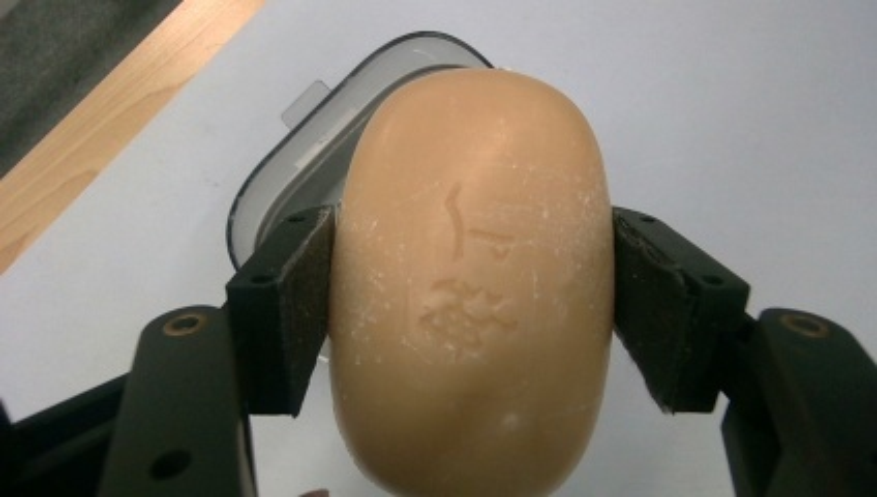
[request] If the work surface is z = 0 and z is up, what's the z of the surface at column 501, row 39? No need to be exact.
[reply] about 0mm
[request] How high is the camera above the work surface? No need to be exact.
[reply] about 205mm
